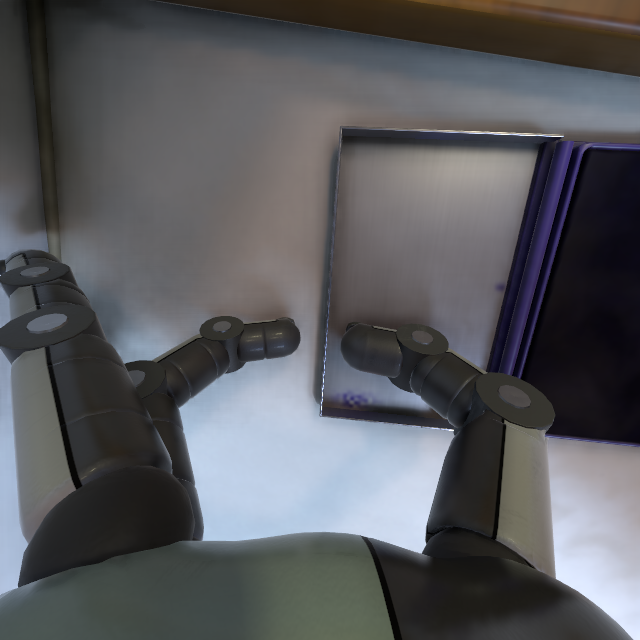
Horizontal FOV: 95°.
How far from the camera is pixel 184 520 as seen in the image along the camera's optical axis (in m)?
0.041

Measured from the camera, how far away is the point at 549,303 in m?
0.110

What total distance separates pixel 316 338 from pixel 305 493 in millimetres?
88

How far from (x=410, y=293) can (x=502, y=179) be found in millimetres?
52

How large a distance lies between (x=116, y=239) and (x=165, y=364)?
0.075m

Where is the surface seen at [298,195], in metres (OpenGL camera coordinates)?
(-0.009, 0.049, -0.117)

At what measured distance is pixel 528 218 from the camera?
0.108 meters

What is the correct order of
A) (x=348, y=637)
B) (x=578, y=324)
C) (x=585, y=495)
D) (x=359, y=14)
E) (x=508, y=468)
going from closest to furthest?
1. (x=348, y=637)
2. (x=508, y=468)
3. (x=359, y=14)
4. (x=578, y=324)
5. (x=585, y=495)

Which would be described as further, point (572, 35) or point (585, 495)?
point (585, 495)

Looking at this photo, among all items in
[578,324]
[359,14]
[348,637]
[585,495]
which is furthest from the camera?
[585,495]

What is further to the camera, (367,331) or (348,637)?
(367,331)

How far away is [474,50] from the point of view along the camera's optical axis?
0.097 metres

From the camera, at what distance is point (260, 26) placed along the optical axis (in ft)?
0.337

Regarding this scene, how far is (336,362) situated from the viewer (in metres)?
0.133

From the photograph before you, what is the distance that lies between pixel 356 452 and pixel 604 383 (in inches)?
4.23

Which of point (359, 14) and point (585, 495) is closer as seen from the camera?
point (359, 14)

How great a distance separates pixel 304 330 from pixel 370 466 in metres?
0.078

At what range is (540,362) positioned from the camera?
0.381 ft

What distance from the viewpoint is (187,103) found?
111mm

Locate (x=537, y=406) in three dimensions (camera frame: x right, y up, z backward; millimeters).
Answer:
(62, -25, -84)

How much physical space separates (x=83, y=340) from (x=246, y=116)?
3.83 inches

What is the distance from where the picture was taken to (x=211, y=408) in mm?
147

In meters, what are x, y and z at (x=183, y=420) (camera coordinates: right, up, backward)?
(-0.070, -0.052, -0.151)
